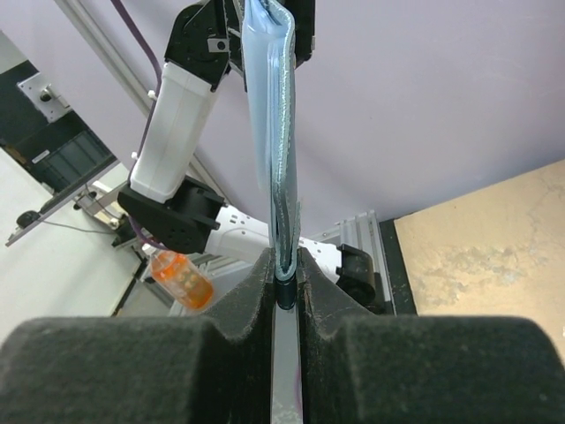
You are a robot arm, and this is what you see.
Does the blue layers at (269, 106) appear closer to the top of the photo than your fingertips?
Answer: yes
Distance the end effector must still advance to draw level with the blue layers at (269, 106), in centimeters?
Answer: 3.1
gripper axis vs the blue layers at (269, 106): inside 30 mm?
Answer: no
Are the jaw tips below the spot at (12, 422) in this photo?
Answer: no
